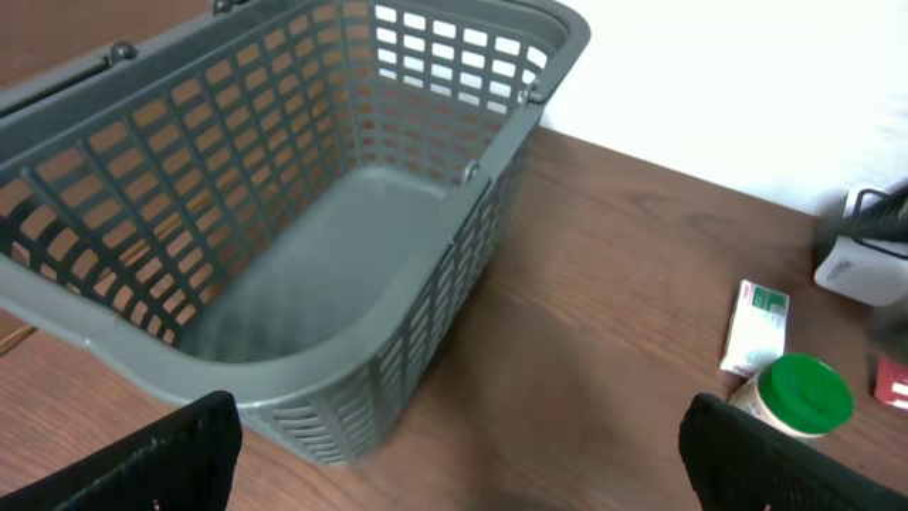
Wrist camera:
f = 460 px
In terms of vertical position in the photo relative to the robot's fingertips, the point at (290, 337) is further up.
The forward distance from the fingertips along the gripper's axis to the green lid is 0.230 metres.
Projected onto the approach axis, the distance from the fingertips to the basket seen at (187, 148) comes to 0.319 metres.
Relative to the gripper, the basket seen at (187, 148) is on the left.
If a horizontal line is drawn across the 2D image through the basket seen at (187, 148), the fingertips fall below it.
